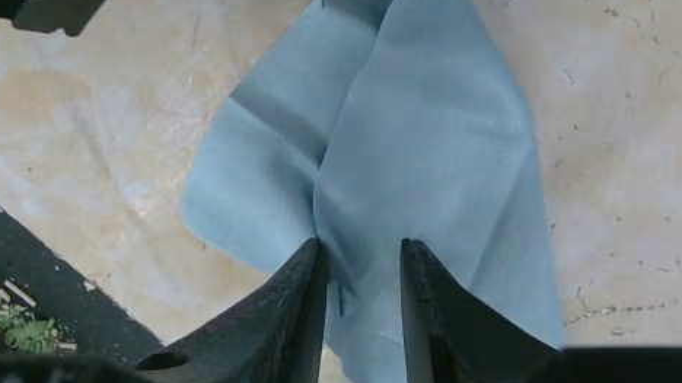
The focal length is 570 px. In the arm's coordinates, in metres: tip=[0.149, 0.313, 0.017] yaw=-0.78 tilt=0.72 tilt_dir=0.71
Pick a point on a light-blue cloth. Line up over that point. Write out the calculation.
Light-blue cloth: pixel (378, 130)
Where the gripper would land: (364, 243)
Gap right in the picture ~ 0.003 m
Gap up in the picture ~ 0.031 m
Picture right, in the arm's axes = (cos(yaw), sin(yaw)) = (cos(-0.78), sin(-0.78)) = (0.711, -0.703)
Picture up, in the arm's axes = (-sin(yaw), cos(yaw)) = (0.703, 0.711)
Move = gap right * picture right + gap up * picture up = 0.003 * (0.711, -0.703) + 0.031 * (0.703, 0.711) = (0.024, 0.020) m
New position = tip + move = (0.149, 0.313) + (0.024, 0.020) = (0.173, 0.333) m
Distance to move = sqrt(0.024**2 + 0.020**2) = 0.031 m
Lined up before the move (within 0.02 m)? 0.031 >= 0.02, so no
